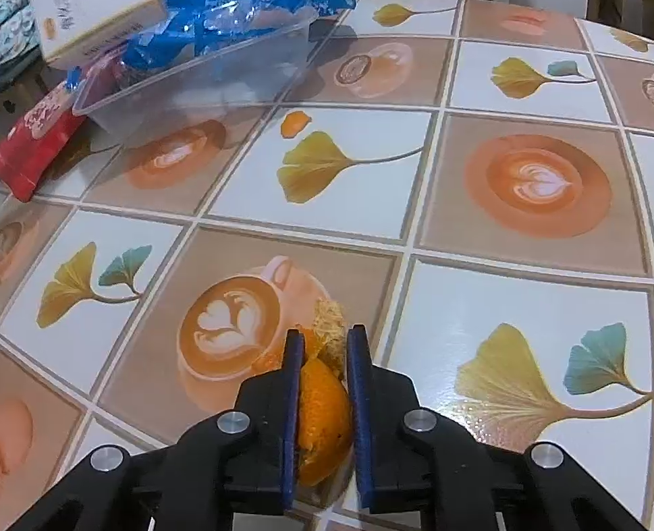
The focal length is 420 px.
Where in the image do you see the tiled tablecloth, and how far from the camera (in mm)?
[530,100], 199 mm

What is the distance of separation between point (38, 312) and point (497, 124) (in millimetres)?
254

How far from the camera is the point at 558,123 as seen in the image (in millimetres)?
183

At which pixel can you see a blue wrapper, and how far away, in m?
(246,6), 0.228 m

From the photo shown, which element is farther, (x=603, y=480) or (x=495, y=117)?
(x=495, y=117)

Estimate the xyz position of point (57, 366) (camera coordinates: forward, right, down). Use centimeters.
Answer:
(15.4, -12.0, 4.7)

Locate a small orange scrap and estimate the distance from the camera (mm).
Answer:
[295, 124], 224 mm

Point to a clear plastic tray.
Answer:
[206,80]

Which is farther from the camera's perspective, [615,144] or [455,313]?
[615,144]

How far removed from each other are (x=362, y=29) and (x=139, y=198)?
21.3 centimetres

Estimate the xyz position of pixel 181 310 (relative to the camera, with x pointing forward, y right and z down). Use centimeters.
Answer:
(16.1, -5.9, 1.8)

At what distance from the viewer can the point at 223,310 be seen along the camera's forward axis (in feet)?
0.515

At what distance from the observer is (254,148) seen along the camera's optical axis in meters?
0.217

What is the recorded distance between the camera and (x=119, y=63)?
268 millimetres

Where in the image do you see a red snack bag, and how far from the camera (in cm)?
(37, 134), 26.2 cm

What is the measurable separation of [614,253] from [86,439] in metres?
0.215

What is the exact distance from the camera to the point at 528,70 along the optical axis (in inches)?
8.57

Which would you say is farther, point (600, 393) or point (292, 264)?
point (292, 264)

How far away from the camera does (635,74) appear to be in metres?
0.198

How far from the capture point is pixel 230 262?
6.73 inches

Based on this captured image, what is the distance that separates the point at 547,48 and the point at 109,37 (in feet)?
0.922

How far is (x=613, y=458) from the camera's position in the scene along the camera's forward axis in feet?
0.302
